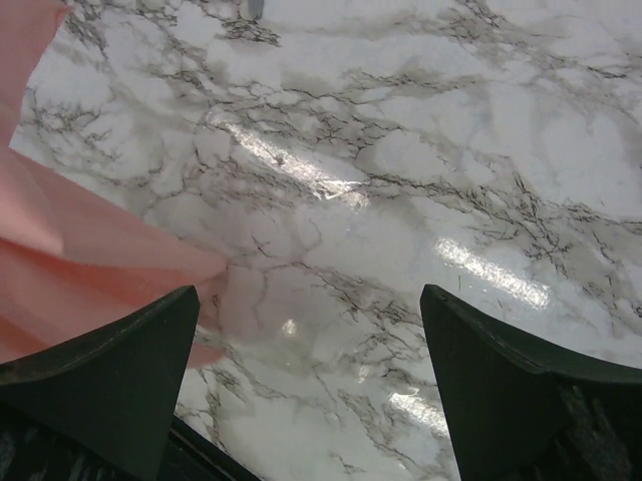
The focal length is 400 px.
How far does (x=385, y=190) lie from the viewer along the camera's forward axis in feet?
1.19

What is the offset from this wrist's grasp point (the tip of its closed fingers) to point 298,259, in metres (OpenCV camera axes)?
(-0.018, -0.004, 0.228)

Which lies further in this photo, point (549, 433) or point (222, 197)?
point (222, 197)

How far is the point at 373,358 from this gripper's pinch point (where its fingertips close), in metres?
0.23

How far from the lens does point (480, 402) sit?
9.4 cm

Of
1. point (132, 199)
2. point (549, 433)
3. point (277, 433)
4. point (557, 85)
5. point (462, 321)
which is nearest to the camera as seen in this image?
point (549, 433)

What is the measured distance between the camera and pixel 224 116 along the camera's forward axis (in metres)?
0.40

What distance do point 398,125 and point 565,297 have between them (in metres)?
0.21

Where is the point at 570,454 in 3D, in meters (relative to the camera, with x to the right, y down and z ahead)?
(0.040, 0.034, 0.063)

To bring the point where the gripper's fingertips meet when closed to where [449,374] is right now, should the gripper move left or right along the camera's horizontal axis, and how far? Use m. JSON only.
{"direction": "right", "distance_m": 0.044}

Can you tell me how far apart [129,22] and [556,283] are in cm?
50.6

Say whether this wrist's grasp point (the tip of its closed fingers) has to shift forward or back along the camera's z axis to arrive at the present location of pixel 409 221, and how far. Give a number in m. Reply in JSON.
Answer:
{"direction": "forward", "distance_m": 0.208}

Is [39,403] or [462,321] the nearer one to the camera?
[39,403]

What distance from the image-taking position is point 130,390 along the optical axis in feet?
0.32

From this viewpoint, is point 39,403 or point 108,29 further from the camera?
point 108,29

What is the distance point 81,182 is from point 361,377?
0.36 metres

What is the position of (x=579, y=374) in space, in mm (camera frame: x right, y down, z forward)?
(43, 22, 66)

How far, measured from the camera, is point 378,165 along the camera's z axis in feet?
1.20

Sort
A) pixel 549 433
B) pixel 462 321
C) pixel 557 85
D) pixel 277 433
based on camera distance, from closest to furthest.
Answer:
pixel 549 433 → pixel 462 321 → pixel 557 85 → pixel 277 433

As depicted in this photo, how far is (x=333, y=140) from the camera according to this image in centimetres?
37.6

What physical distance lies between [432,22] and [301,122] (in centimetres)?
15.3

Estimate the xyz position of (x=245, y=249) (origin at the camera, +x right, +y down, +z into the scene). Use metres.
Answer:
(-0.077, 0.006, 0.389)

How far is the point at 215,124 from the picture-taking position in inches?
15.88

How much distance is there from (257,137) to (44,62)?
0.939ft

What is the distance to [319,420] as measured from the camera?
364 mm

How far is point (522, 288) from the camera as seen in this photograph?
0.33 m

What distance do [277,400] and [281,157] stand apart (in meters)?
0.23
